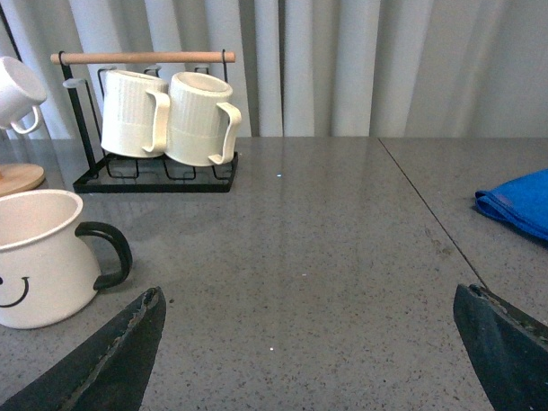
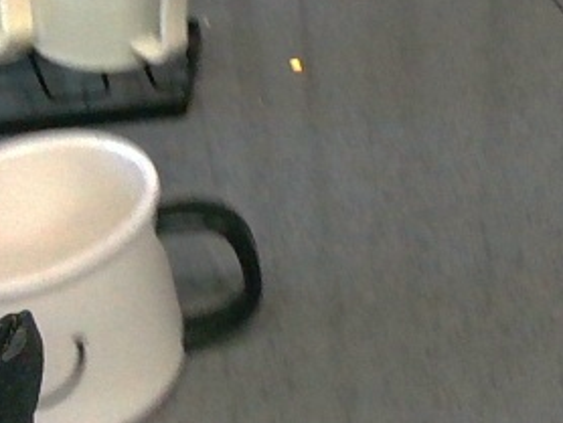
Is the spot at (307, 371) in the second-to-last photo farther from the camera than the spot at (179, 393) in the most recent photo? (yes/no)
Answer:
No
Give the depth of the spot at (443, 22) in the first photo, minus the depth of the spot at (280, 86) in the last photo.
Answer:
11.6 centimetres
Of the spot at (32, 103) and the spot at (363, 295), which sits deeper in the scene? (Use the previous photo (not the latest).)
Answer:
The spot at (32, 103)
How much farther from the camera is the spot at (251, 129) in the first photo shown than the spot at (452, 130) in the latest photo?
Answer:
28.2 centimetres
